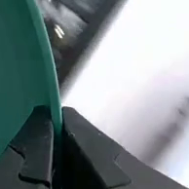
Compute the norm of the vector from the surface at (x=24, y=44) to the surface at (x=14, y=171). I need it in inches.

Straight line: 2.7 in.

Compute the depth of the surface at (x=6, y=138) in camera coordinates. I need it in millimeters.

133 mm.

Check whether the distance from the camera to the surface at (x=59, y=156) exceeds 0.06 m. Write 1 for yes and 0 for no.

1

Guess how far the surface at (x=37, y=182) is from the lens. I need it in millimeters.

60 mm.

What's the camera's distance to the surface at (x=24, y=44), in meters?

It's 0.121 m away.

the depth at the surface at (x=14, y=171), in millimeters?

It's 63 mm away.

